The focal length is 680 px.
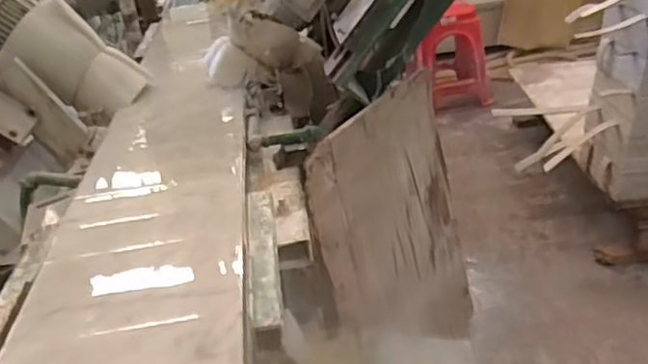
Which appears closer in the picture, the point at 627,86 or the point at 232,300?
the point at 232,300

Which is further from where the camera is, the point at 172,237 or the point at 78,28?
the point at 78,28

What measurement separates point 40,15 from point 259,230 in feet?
2.67

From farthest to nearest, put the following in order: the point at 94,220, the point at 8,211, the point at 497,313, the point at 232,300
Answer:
the point at 497,313 → the point at 8,211 → the point at 94,220 → the point at 232,300

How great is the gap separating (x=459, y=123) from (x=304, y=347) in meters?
1.78

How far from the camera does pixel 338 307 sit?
137.9cm

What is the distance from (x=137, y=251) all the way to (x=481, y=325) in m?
1.10

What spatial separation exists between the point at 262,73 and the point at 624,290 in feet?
3.76

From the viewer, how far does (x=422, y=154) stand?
1.59 meters

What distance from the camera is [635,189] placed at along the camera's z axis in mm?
1815

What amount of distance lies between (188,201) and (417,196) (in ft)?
2.13

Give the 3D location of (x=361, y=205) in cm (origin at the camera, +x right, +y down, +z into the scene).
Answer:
(7.6, 4.9, 140.6)

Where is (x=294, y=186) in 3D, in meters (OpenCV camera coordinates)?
(-0.055, 0.008, 1.289)

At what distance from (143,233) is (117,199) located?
0.15 m

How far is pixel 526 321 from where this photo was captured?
1.82m

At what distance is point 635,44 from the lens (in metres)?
1.71

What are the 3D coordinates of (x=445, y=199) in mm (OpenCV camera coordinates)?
(297, 44, 1680)

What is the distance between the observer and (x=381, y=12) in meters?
1.34

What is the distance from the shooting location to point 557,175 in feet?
7.98

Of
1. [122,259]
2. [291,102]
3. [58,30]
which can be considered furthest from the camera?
[291,102]

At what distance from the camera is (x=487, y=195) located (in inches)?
95.22

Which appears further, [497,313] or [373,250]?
[497,313]

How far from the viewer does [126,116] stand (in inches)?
59.70
